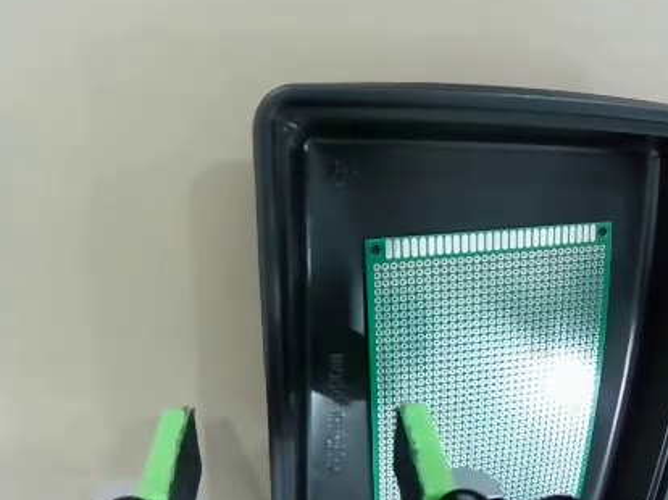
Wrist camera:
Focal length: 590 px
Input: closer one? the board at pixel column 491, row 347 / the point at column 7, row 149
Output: The point at column 7, row 149.
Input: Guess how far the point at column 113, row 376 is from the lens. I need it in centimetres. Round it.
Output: About 17 cm.
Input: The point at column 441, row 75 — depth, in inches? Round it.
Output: About 6 in.
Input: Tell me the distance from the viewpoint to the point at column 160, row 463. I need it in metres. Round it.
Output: About 0.12 m.
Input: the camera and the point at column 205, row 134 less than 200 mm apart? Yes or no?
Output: Yes.
